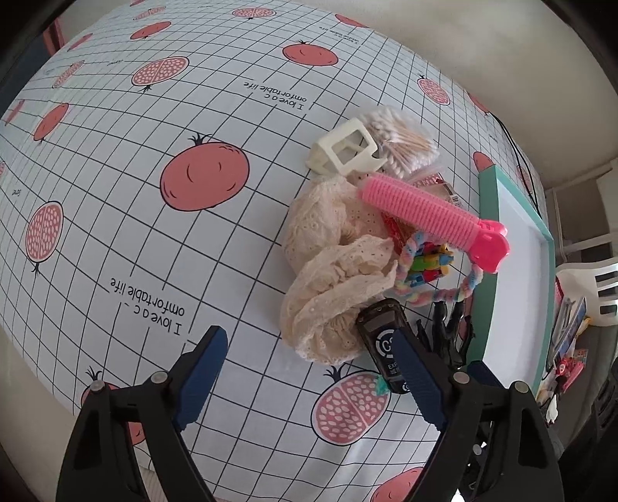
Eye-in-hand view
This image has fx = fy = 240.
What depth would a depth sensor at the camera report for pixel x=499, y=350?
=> around 22.6 cm
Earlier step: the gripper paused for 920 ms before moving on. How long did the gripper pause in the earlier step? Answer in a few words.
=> 920 ms
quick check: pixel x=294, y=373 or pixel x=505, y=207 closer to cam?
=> pixel x=294, y=373
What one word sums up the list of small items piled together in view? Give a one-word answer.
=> Accessories
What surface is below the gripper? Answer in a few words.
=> A white grid-patterned cover with pomegranates
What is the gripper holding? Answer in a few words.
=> Nothing
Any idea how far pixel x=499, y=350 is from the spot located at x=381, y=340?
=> around 22.3 cm
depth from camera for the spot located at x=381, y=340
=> around 16.1 cm
